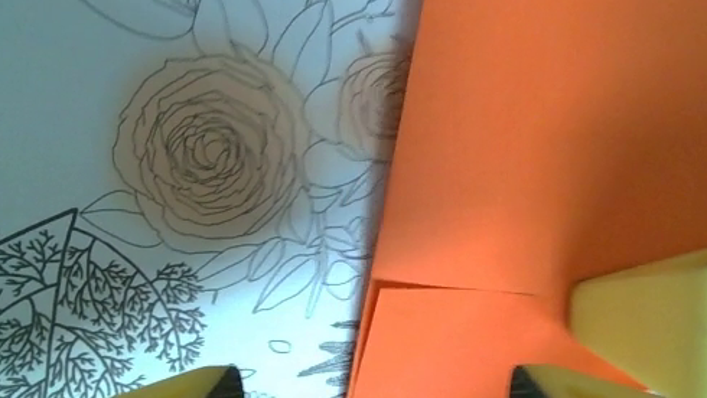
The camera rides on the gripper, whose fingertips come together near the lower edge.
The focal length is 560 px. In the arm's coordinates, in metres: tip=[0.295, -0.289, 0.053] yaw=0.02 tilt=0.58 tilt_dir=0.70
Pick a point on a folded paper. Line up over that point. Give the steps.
Folded paper: pixel (577, 127)
Going straight down, the gripper lands at: (298, 321)
Offset right in the picture ≈ 0.079 m
Offset up in the picture ≈ 0.043 m
Picture right, in the arm's axes = (cos(yaw), sin(yaw)) = (cos(0.02), sin(0.02)) = (1.000, 0.020)
Picture up, in the arm's axes = (-sin(yaw), cos(yaw)) = (-0.020, 1.000)
Move = offset right × picture right + offset up × picture up = 0.079 × (1.000, 0.020) + 0.043 × (-0.020, 1.000) = (0.078, 0.045) m
Target = tip + move = (0.295, -0.289) + (0.078, 0.045) = (0.373, -0.244) m
Distance to move = √(0.078² + 0.045²) = 0.090 m
Lined up to begin with (within 0.02 m)? 0.090 ≥ 0.02, so no
